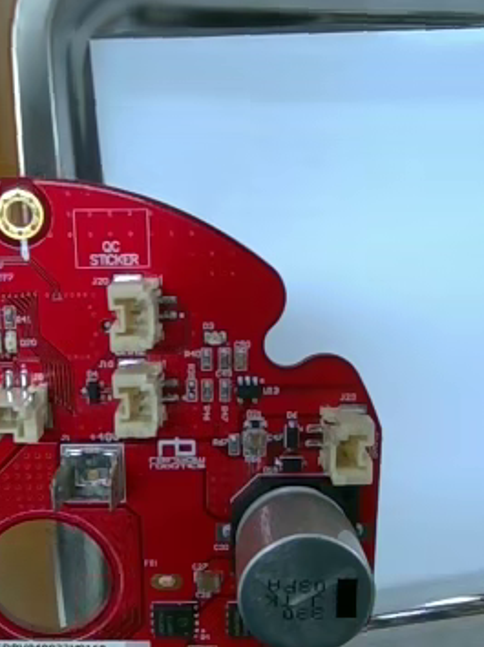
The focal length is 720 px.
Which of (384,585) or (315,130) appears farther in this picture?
(384,585)

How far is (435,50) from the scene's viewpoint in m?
0.249

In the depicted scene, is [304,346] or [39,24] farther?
[304,346]

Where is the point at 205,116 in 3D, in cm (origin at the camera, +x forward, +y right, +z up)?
(23.3, -1.2, 6.5)

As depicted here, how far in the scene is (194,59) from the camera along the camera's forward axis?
0.754ft

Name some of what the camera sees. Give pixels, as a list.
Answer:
- round red circuit board [57, 488]

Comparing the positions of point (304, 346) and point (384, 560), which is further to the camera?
point (384, 560)

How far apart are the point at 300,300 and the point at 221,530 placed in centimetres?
15.7

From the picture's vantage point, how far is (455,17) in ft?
0.809

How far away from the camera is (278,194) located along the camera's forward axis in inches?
9.55

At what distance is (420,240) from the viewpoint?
0.842 ft

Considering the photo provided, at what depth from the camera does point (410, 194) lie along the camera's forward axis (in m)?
0.254

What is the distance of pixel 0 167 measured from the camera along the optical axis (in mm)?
223

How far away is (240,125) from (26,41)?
72 millimetres

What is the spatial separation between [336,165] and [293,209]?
0.021 metres

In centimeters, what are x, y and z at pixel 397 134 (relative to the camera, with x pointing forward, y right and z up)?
(25.0, 5.2, 6.3)

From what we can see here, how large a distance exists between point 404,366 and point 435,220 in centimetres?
5.2

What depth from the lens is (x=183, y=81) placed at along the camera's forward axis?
23.0cm
